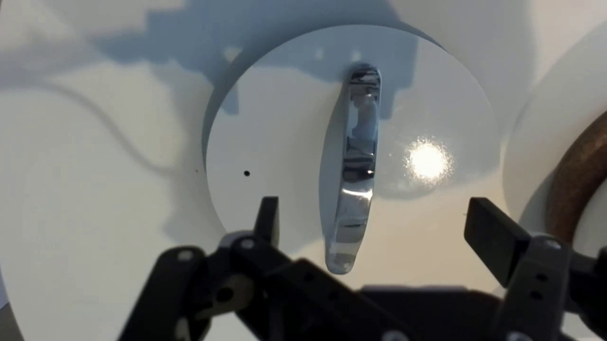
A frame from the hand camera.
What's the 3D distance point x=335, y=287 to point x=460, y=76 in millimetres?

approximately 181mm

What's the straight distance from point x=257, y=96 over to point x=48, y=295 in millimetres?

approximately 271mm

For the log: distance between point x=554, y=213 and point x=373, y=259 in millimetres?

approximately 139mm

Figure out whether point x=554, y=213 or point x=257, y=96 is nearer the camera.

point x=257, y=96

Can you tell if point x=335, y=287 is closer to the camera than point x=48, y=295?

yes

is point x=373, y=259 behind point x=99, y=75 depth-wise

yes

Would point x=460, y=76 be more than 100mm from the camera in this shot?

yes

